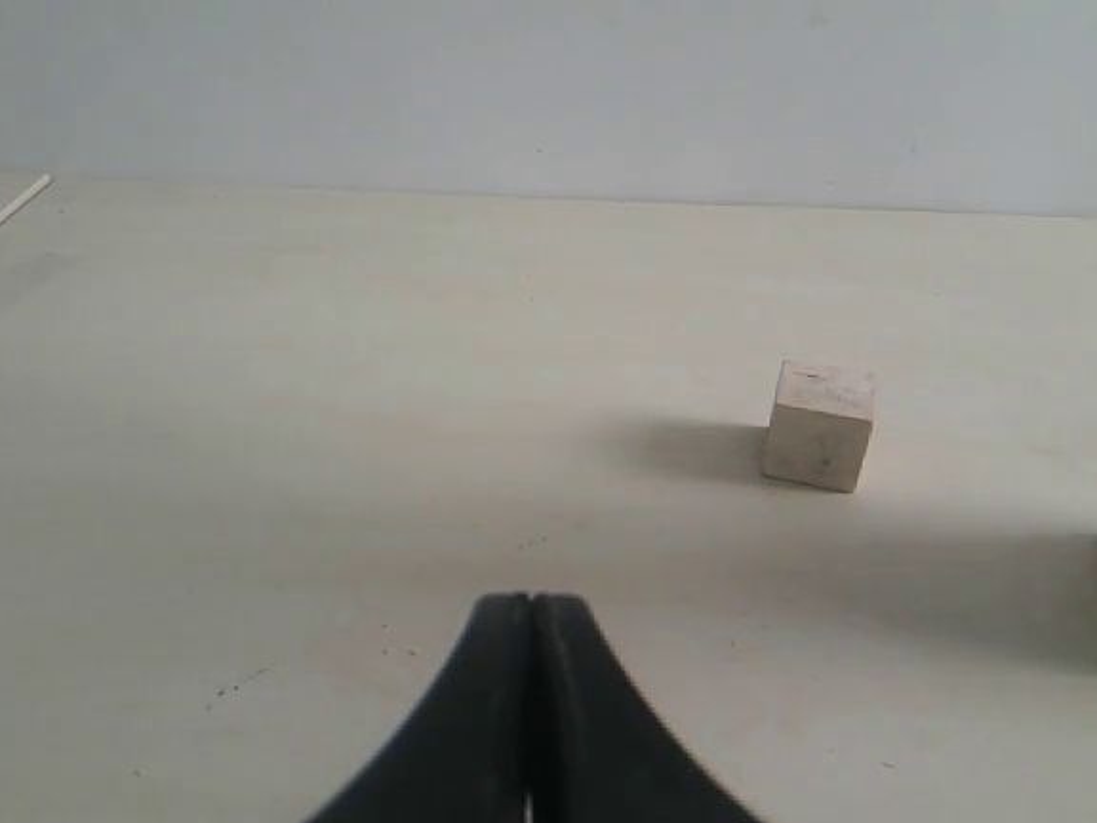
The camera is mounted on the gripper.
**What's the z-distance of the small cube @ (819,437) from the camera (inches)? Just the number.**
15.7

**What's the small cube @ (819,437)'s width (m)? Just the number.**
0.040

